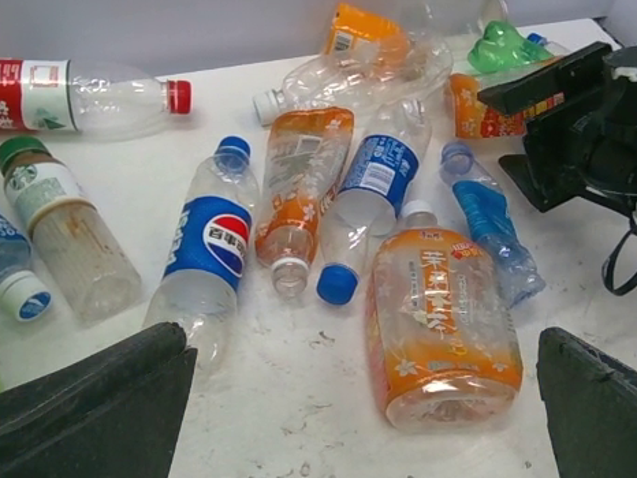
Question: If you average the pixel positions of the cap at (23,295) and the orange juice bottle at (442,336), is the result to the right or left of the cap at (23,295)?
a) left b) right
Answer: b)

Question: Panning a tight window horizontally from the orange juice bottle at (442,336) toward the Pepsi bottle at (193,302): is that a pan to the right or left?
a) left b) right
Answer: a)

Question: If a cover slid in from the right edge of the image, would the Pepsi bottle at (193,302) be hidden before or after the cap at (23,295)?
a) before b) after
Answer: a)

